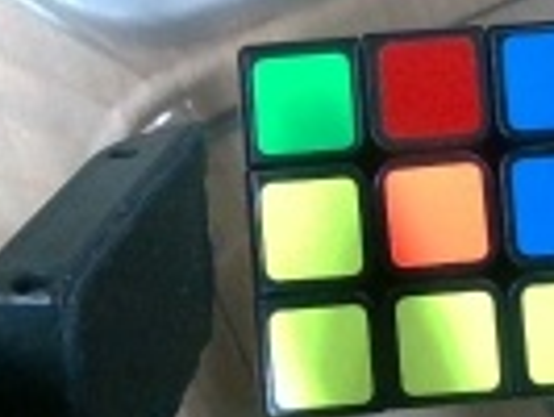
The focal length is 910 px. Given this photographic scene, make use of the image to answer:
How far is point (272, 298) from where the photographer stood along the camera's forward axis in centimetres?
12.3

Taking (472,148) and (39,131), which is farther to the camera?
(39,131)

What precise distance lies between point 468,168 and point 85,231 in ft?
0.205

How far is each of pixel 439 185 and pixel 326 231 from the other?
0.017m

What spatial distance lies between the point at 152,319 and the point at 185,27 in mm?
123

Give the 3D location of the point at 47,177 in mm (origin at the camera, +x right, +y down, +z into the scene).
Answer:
(-48, -7, 206)

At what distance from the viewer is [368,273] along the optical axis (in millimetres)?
129

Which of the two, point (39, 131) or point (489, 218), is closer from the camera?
point (489, 218)

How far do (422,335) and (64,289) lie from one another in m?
0.066

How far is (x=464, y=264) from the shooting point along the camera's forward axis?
12.7cm

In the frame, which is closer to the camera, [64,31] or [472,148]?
[472,148]

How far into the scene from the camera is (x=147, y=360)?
9.0cm

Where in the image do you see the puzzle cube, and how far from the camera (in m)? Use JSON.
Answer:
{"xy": [435, 214], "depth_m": 0.128}

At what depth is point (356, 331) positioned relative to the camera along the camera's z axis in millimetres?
129

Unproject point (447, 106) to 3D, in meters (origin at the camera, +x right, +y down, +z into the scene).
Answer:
(0.024, -0.014, 0.126)

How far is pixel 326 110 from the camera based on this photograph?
11.8 cm

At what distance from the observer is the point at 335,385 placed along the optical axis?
130 millimetres

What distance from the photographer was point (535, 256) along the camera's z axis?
4.92 inches
